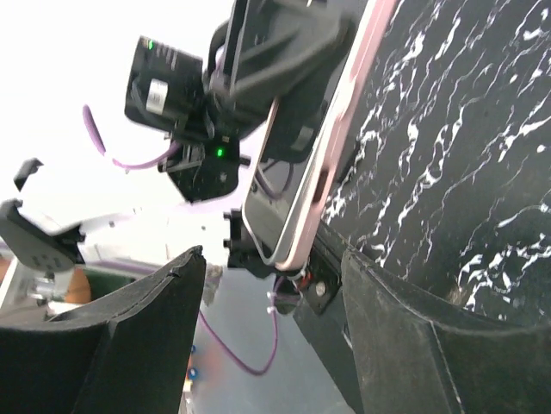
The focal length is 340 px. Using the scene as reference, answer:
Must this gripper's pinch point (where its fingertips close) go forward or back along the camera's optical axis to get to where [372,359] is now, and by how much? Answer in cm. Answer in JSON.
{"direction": "back", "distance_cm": 4.8}

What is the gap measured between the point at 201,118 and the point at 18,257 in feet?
0.989

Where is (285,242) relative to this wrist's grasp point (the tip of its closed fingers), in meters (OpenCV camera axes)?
(0.006, -0.003, 0.023)

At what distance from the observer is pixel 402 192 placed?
42.9cm

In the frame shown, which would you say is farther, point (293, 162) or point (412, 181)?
point (412, 181)

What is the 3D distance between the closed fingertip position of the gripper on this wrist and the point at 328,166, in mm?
47

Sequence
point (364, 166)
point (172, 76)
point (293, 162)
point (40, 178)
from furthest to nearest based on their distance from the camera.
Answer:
1. point (364, 166)
2. point (40, 178)
3. point (172, 76)
4. point (293, 162)

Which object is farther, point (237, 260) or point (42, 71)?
point (42, 71)

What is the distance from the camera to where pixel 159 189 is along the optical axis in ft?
1.165

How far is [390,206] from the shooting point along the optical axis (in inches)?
17.35

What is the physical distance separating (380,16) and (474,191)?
27.9 centimetres

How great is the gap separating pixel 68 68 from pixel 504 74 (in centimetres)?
66.1

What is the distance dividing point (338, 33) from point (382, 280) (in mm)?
105

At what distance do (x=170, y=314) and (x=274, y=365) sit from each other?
502 millimetres

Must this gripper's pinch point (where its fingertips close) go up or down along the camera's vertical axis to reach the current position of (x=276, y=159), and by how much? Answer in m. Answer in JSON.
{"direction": "up", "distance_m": 0.049}

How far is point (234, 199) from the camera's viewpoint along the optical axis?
778 millimetres

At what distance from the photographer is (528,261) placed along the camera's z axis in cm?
29.0

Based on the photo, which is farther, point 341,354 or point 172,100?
point 341,354

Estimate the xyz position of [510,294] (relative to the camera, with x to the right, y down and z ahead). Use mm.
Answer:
(207, 74, 295)

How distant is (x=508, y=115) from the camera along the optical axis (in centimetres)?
34.1

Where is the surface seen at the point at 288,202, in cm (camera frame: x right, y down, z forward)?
(0.7, -0.4, 17.4)

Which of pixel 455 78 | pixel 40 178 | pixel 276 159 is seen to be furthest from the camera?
pixel 455 78

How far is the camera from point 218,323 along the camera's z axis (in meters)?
0.775

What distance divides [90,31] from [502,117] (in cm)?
63.9

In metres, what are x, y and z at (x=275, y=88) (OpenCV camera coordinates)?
(-0.001, -0.067, 0.186)

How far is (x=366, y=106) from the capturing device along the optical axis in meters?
0.544

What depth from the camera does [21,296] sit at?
786 mm
